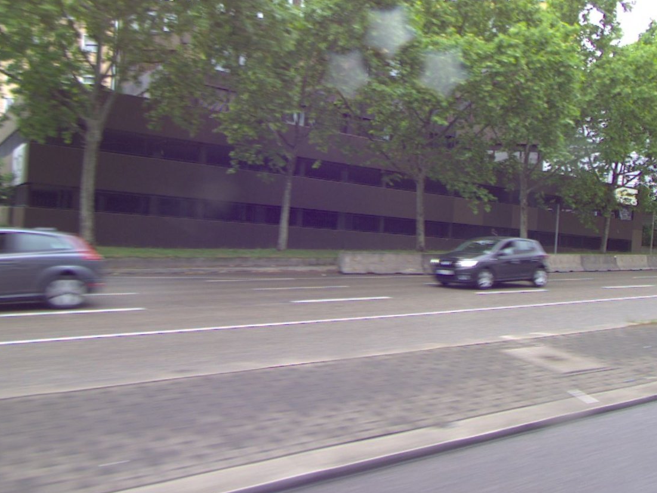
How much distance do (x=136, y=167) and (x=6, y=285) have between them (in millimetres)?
17295

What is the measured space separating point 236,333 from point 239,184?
22301 millimetres

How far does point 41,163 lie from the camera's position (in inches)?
952

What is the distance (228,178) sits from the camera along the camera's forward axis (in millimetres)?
29193

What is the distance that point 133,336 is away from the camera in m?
7.47

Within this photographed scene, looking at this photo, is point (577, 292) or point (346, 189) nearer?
point (577, 292)

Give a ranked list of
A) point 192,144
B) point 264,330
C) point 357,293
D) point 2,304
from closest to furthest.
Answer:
point 264,330, point 2,304, point 357,293, point 192,144

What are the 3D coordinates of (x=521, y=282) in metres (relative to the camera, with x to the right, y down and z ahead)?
(6.10, 1.08, 19.00)

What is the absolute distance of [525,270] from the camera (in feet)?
60.5

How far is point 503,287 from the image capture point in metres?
16.3

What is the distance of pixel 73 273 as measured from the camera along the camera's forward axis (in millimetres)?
10564

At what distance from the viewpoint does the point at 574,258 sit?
29.5 meters

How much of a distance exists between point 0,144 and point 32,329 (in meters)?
29.5

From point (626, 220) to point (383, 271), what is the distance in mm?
36896

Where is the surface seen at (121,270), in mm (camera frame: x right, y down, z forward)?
(-3994, 439, 11143)

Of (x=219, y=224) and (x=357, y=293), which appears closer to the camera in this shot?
(x=357, y=293)

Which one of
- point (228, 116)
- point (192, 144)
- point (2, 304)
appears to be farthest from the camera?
point (192, 144)

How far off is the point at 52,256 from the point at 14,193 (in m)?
18.7

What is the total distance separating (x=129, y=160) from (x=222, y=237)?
5.76m

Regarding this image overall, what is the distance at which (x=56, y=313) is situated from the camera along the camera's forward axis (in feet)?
31.2

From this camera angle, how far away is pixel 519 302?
12.6 meters

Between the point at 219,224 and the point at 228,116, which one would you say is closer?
the point at 228,116

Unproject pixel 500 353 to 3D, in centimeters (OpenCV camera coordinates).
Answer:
(190, 113, 660)
